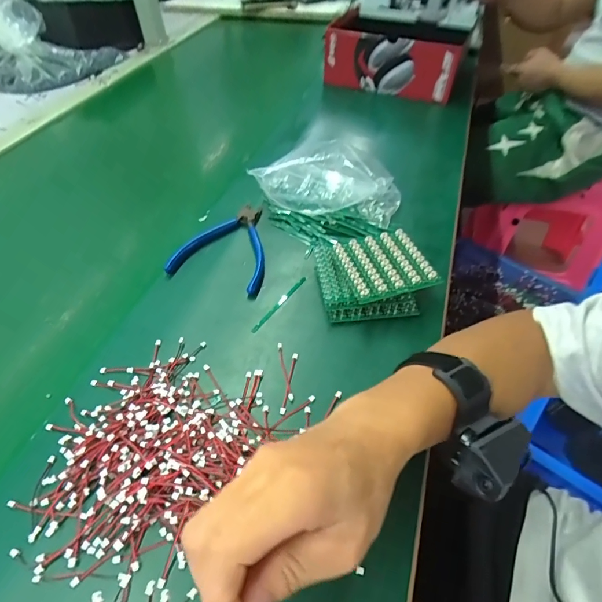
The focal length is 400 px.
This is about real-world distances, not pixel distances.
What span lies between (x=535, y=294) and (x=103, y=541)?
1.031 metres

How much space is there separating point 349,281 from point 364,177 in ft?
0.594

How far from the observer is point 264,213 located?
0.501 metres

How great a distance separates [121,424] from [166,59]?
3.391 feet

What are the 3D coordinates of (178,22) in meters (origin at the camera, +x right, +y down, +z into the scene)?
(-0.353, -0.802, 1.139)

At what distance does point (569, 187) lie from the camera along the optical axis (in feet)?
3.470

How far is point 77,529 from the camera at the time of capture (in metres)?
0.268

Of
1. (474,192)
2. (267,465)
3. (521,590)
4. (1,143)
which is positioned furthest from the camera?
(474,192)

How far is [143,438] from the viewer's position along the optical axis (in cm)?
30.1

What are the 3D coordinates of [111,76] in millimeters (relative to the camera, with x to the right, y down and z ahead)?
(-400, -474, 833)

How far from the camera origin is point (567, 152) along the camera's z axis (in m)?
0.976

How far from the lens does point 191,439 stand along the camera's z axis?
30.5 centimetres

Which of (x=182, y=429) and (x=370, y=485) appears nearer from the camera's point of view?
(x=370, y=485)

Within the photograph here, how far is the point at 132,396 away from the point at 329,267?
21.7 centimetres

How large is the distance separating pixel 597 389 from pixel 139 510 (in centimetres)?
34.5

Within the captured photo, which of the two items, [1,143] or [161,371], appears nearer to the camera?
[161,371]

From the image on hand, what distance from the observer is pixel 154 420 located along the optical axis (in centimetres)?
31.2

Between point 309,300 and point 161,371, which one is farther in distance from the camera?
point 309,300

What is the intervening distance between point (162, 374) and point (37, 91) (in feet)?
2.566

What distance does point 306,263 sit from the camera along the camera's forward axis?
1.452ft

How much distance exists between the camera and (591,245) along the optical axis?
1159mm

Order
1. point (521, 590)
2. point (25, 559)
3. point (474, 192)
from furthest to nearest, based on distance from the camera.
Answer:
point (474, 192) → point (521, 590) → point (25, 559)

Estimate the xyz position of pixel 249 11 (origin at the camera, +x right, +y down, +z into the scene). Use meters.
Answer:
(-0.156, -0.873, 1.191)
